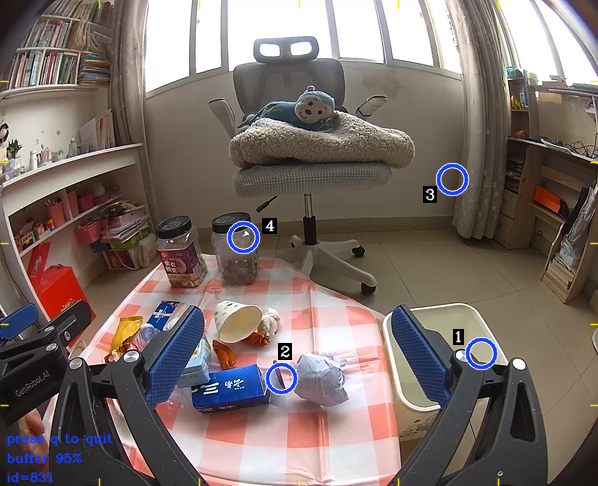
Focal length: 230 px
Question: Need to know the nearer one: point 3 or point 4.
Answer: point 4

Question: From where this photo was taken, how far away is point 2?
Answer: 280mm

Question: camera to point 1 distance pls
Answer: 313mm

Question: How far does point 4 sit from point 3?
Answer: 1440mm

